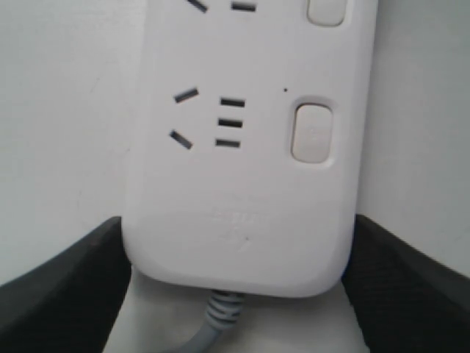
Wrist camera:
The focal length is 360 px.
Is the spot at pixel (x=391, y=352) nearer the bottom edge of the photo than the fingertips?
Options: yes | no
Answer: yes
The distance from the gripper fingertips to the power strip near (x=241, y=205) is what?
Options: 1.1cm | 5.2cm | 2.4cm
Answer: 2.4cm
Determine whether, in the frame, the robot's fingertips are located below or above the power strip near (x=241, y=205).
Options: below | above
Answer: below
